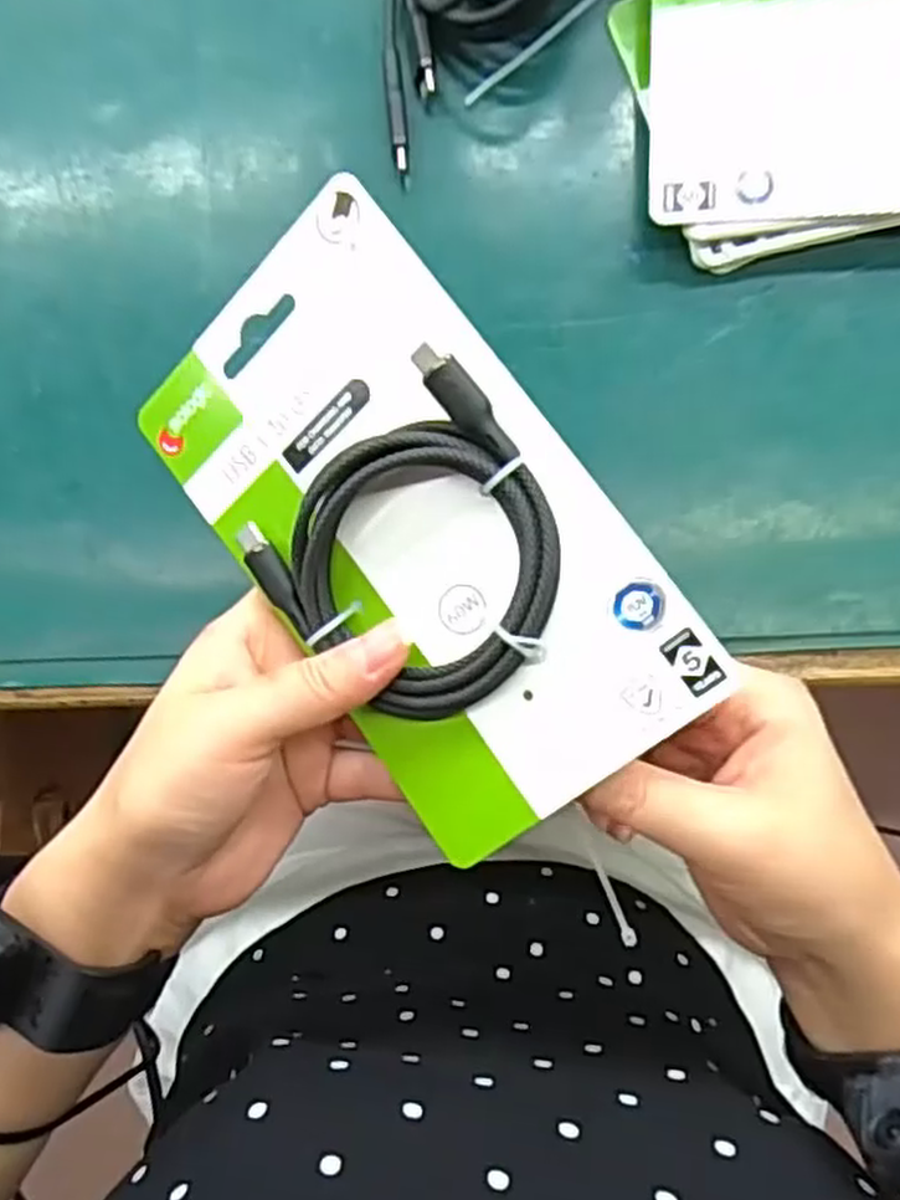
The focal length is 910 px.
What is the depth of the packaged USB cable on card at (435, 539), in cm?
26.3
